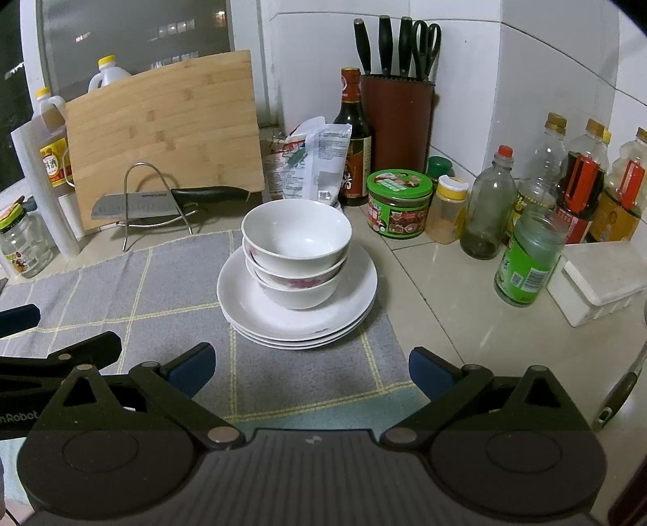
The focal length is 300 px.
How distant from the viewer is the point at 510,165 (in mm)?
311

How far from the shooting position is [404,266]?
403 mm

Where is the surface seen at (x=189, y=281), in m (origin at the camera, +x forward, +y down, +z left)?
(0.399, 0.006, 0.173)

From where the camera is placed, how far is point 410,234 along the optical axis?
439 mm

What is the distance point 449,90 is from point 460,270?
0.293 meters

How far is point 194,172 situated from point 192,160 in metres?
0.020

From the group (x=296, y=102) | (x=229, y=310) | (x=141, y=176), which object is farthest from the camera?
(x=296, y=102)

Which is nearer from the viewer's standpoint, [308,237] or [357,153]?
[308,237]

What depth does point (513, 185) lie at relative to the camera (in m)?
0.326

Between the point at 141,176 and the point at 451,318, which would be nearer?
the point at 451,318

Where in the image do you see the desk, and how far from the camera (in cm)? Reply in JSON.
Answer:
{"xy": [437, 291], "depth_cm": 36.8}

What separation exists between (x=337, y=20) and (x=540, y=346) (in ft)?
1.957

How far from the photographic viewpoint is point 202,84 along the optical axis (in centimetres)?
38.8

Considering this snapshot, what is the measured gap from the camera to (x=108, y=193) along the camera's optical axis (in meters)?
0.418

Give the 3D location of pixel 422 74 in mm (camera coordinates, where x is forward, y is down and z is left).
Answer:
(372, -317, -172)

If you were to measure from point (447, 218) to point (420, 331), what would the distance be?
0.635 feet

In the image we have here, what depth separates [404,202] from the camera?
40.3 cm

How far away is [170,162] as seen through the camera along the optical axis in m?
0.427
